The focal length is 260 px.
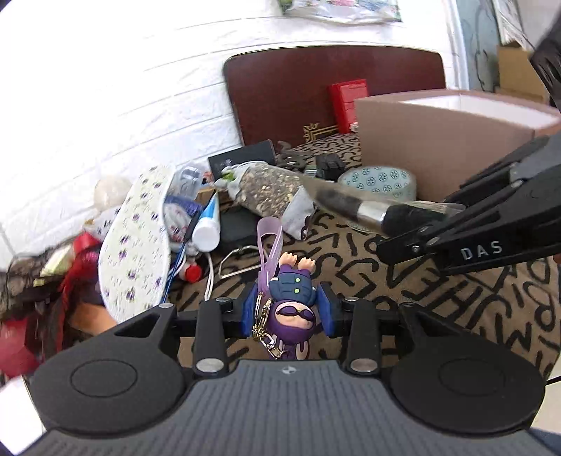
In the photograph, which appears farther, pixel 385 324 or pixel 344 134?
pixel 344 134

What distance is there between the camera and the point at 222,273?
236 millimetres

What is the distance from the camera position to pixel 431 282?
178mm

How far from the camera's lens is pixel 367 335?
7.6cm

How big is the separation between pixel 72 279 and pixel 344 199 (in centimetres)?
26.4

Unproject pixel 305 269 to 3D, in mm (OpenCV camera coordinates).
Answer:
(12, 23, 160)

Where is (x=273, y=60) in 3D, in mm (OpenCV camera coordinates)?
(-28, -370, 485)

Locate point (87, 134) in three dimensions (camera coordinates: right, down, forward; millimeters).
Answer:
(-384, -187, 373)

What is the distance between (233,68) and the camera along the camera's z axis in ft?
1.499

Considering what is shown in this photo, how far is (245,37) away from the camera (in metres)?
0.445

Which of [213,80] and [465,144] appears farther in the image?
[213,80]

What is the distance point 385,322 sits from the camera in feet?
0.296

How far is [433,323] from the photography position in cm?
7.8

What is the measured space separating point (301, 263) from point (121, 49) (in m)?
0.523

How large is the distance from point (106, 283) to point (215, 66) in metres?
0.464

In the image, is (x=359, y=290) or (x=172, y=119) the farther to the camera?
(x=172, y=119)

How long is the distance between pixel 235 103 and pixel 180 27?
21.2 centimetres

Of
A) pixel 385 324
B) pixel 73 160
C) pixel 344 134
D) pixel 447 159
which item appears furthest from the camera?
pixel 344 134

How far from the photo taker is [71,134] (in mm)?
354

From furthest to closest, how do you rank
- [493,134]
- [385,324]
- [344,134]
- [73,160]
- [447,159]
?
[344,134] > [73,160] > [447,159] > [493,134] > [385,324]

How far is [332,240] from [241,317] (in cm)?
16.8

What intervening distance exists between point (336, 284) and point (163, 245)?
0.493ft

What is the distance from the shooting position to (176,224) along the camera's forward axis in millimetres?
237
